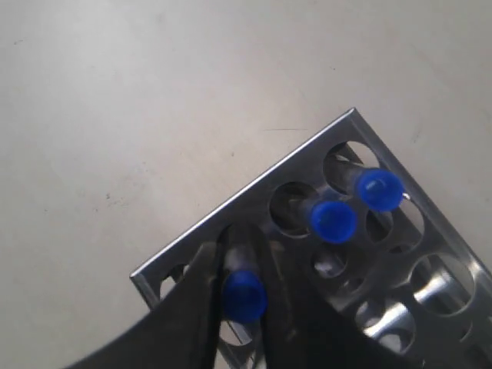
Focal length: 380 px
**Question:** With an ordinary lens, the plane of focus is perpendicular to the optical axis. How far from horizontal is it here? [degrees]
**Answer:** 7

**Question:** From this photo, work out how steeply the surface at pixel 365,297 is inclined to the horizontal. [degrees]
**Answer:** 7

